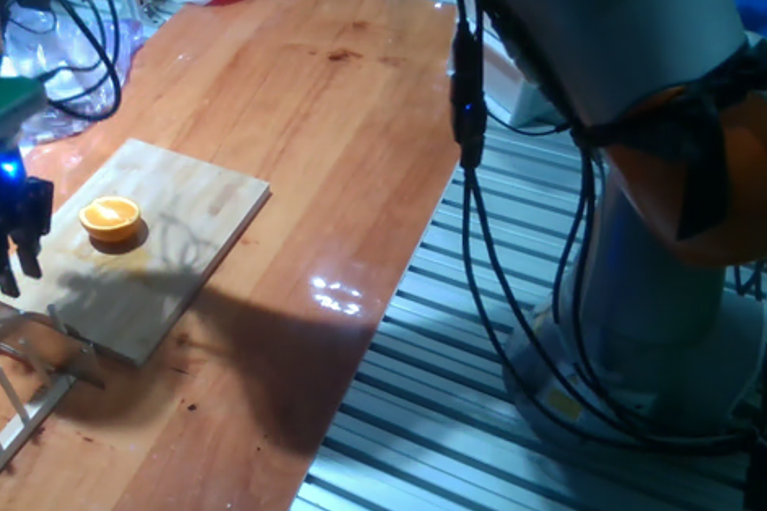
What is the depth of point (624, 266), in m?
0.664
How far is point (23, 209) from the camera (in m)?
0.746
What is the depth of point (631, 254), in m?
0.663
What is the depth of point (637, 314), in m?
0.654
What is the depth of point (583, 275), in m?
0.686
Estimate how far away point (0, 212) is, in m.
0.731
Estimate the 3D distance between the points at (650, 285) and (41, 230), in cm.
59.3
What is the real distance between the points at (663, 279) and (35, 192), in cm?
60.6
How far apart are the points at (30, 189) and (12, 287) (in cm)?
10.3
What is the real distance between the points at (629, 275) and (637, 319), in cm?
3.9
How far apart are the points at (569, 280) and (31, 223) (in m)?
0.531
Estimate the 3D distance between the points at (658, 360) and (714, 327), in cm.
5.3
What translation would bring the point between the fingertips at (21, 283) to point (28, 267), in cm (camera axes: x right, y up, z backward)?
0.5, 1.7, -0.7
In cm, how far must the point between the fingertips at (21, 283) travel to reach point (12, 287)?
2.8
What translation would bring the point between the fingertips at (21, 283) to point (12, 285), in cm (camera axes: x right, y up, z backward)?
0.0, 0.0, 2.9
